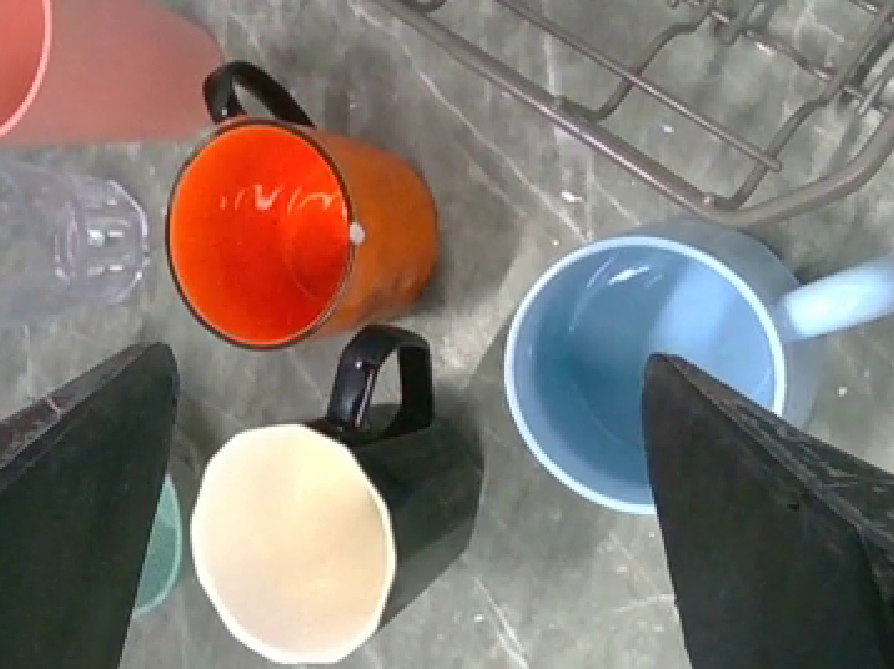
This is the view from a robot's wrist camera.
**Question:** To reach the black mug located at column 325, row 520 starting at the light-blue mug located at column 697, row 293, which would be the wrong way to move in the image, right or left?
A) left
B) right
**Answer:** B)

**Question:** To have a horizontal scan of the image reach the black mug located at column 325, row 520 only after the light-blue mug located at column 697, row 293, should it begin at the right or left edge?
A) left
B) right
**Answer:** B)

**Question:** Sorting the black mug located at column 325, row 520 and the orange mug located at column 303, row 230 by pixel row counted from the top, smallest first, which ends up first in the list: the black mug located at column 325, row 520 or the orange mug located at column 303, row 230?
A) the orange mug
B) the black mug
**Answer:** A)

